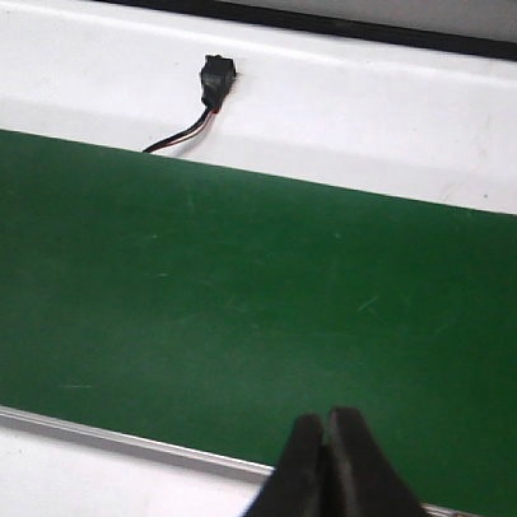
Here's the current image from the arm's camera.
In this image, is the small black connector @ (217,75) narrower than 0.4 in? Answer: no
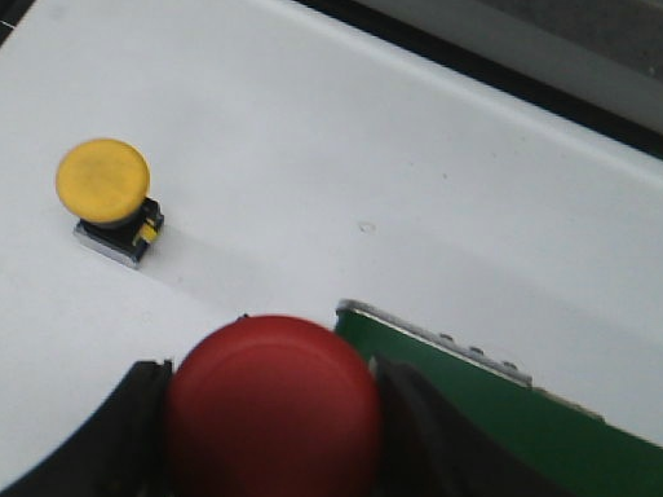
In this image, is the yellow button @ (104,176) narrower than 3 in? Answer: yes
